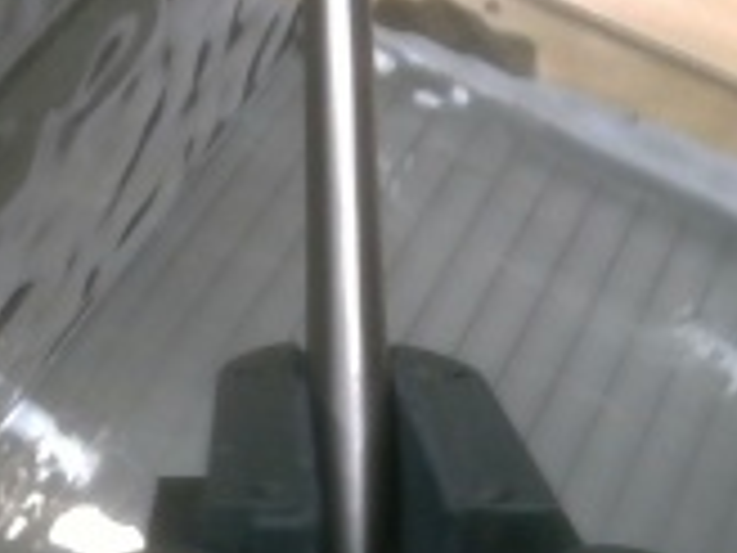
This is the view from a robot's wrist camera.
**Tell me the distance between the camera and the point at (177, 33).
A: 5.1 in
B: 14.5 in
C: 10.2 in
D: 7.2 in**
D

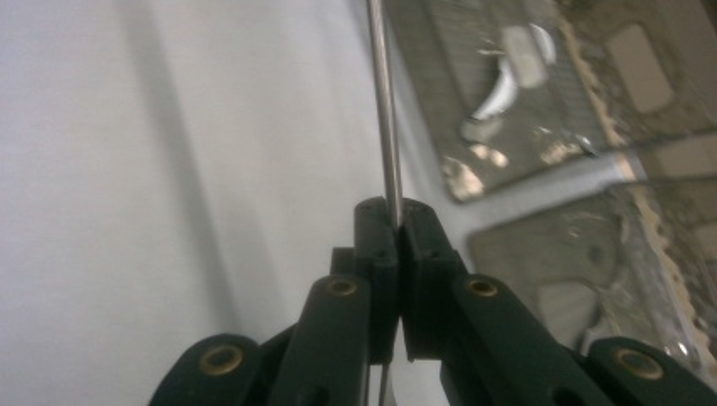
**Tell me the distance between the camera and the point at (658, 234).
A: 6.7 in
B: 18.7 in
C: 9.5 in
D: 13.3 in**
D

